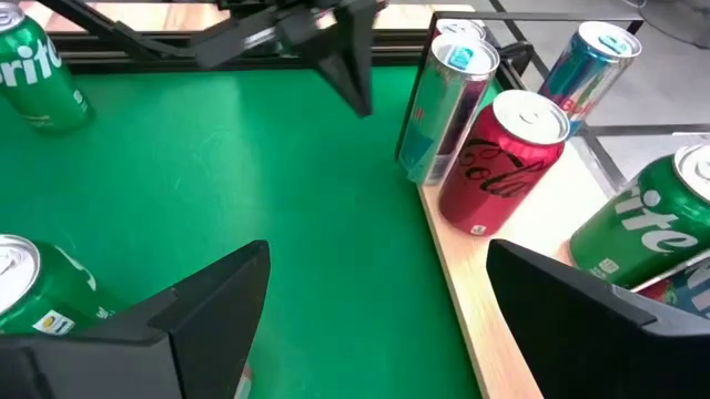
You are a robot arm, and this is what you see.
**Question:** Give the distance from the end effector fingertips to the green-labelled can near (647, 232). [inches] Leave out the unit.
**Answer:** 9.5

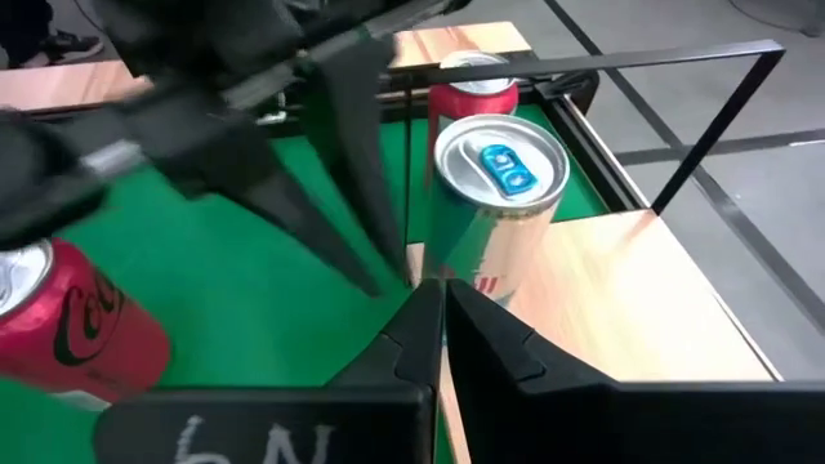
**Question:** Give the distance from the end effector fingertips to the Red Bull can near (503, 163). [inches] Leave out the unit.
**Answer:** 2.8

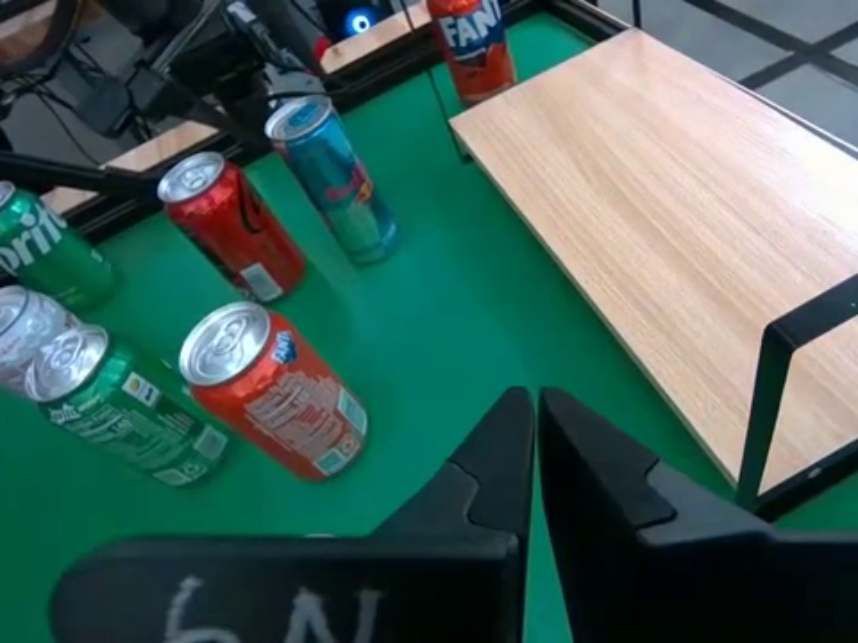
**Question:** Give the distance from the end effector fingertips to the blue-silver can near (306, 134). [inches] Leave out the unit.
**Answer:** 14.0

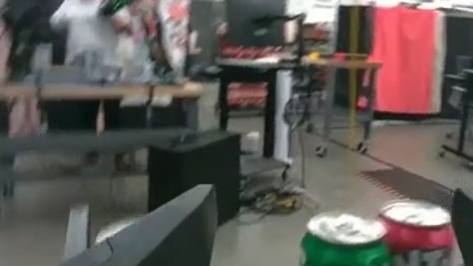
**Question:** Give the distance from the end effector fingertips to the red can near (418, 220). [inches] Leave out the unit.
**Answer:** 9.9

